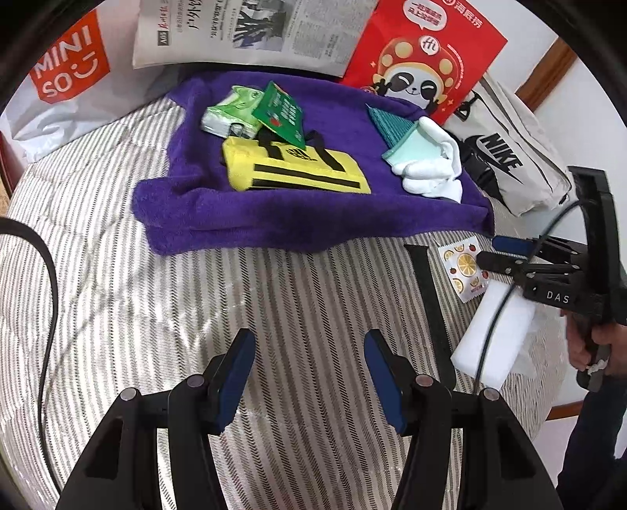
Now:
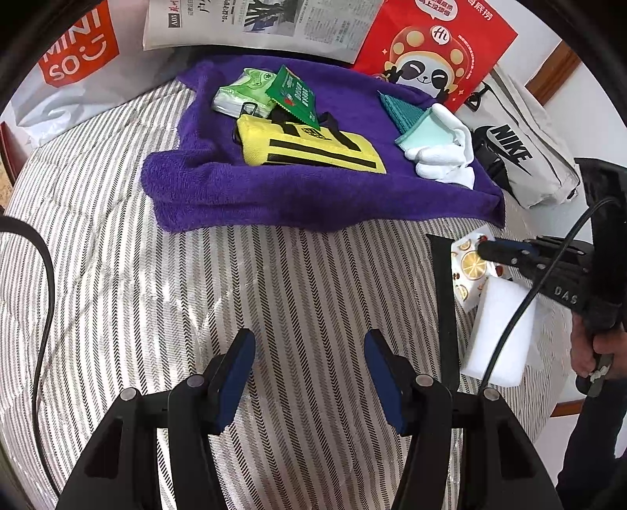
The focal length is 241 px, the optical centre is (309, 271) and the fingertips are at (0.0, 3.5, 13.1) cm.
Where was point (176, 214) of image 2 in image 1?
[166, 237]
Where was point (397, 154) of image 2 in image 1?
[384, 170]
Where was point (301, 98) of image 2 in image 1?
[288, 117]
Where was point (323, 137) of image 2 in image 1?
[308, 157]
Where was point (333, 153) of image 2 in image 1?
[317, 175]
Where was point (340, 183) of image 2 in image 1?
[324, 205]
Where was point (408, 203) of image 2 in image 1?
[394, 221]
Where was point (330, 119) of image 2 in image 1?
[317, 137]
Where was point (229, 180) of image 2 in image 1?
[215, 207]
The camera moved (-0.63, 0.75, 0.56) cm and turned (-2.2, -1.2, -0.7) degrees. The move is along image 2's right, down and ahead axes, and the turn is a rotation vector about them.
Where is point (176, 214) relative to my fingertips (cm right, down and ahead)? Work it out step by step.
Match in image 1: (166, 237)
Lens distortion: too large to triangulate
Estimated depth ≈ 12.5 cm
Right of the camera ≈ -8.0 cm
Down from the camera ≈ -3.5 cm
Offset = (right, down, depth) − fingertips = (-8.0, -3.5, 12.5) − (0.0, 3.5, 13.1) = (-8.0, -7.0, -0.6) cm
Between the fingers? no
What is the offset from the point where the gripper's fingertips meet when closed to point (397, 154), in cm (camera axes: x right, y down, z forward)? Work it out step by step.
Match in image 1: (384, 170)
Lens distortion: too large to triangulate
Estimated depth ≈ 22.6 cm
Right of the camera ≈ 9.5 cm
Down from the camera ≈ -12.7 cm
Offset = (right, down, depth) − fingertips = (9.5, -12.7, 22.6) − (0.0, 3.5, 13.1) = (9.5, -16.2, 9.5) cm
Between the fingers? no
